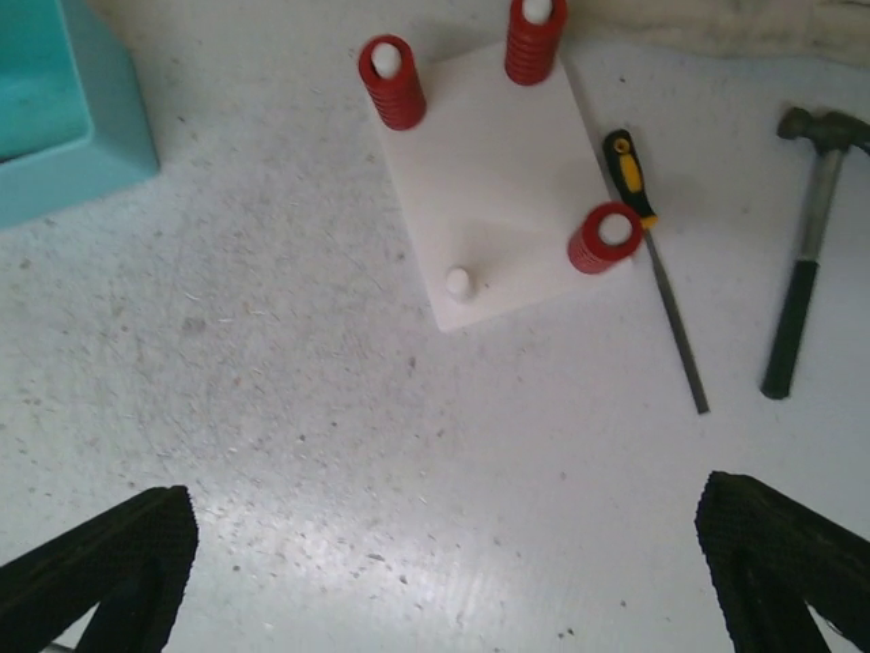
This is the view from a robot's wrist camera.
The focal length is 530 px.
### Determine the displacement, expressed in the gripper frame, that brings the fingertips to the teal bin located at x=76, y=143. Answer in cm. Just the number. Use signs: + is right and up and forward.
(-19.6, 3.3, 22.1)

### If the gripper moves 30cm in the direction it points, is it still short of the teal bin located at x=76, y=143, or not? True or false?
False

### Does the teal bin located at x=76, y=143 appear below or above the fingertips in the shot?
Above

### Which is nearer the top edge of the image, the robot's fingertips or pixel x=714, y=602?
The robot's fingertips

